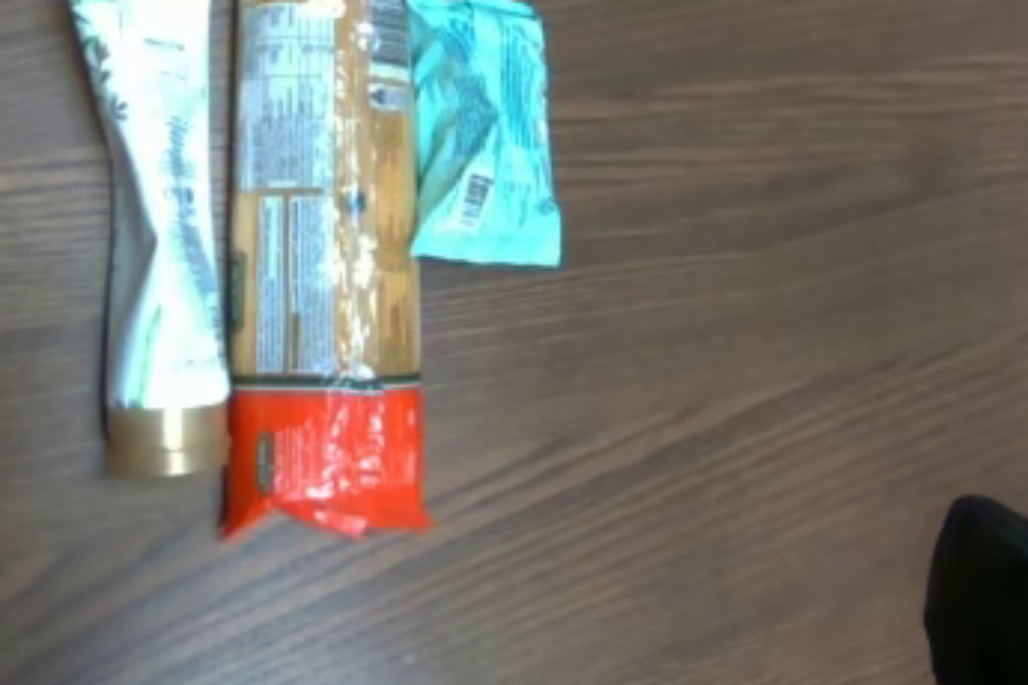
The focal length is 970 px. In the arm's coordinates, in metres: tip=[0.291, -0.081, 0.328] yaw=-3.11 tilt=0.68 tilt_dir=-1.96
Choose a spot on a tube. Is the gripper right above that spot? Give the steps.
Tube: at (138, 1)
Going straight down, the gripper lands at: (159, 403)
Gap right in the image ~ -0.015 m
Gap up in the image ~ 0.163 m
Image right, in the arm's axes = (cos(yaw), sin(yaw)) = (cos(-3.11), sin(-3.11)) = (-1.000, -0.032)
Image up, in the arm's axes = (-sin(yaw), cos(yaw)) = (0.032, -1.000)
Move = gap right * image right + gap up * image up = -0.015 * (-1.000, -0.032) + 0.163 * (0.032, -1.000) = (0.020, -0.163) m
Target = tip + move = (0.291, -0.081) + (0.020, -0.163) = (0.311, -0.244) m
Length of the move = sqrt(0.020**2 + (-0.163)**2) = 0.164 m
Lined up (within 0.02 m)? 0.164 >= 0.02, so no
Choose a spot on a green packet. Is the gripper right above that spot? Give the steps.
Green packet: at (490, 201)
Going straight down, the gripper lands at: (159, 403)
Gap right in the image ~ 0.143 m
Gap up in the image ~ 0.090 m
Image right, in the arm's axes = (cos(yaw), sin(yaw)) = (cos(-3.11), sin(-3.11)) = (-1.000, -0.032)
Image up, in the arm's axes = (-sin(yaw), cos(yaw)) = (0.032, -1.000)
Move = gap right * image right + gap up * image up = 0.143 * (-1.000, -0.032) + 0.090 * (0.032, -1.000) = (-0.140, -0.095) m
Target = tip + move = (0.291, -0.081) + (-0.140, -0.095) = (0.151, -0.176) m
Length of the move = sqrt((-0.140)**2 + (-0.095)**2) = 0.169 m
Lined up (within 0.02 m)? 0.169 >= 0.02, so no
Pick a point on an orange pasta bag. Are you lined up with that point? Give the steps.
Orange pasta bag: at (323, 269)
Going straight down, the gripper lands at: (159, 403)
Gap right in the image ~ 0.065 m
Gap up in the image ~ 0.055 m
Image right, in the arm's axes = (cos(yaw), sin(yaw)) = (cos(-3.11), sin(-3.11)) = (-1.000, -0.032)
Image up, in the arm's axes = (-sin(yaw), cos(yaw)) = (0.032, -1.000)
Move = gap right * image right + gap up * image up = 0.065 * (-1.000, -0.032) + 0.055 * (0.032, -1.000) = (-0.063, -0.057) m
Target = tip + move = (0.291, -0.081) + (-0.063, -0.057) = (0.228, -0.138) m
Length of the move = sqrt((-0.063)**2 + (-0.057)**2) = 0.085 m
Lined up (within 0.02 m)? 0.085 >= 0.02, so no
